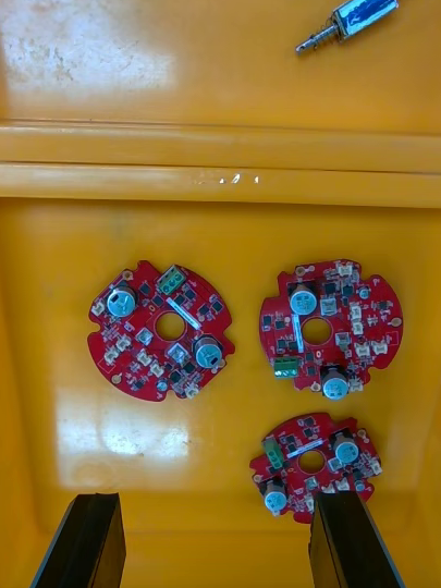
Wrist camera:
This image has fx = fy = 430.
Question: What's the z-distance of pixel [403, 365] from the camera? Use a full sentence.
Answer: Measured from the camera, pixel [403, 365] is 297 mm away.

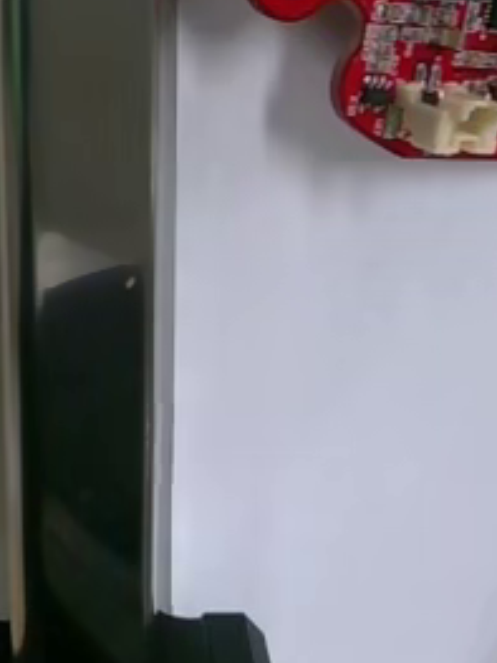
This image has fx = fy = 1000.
Question: What's the z-distance of pixel [427, 470] from the camera? Use a full sentence.
Answer: Measured from the camera, pixel [427, 470] is 153 mm away.

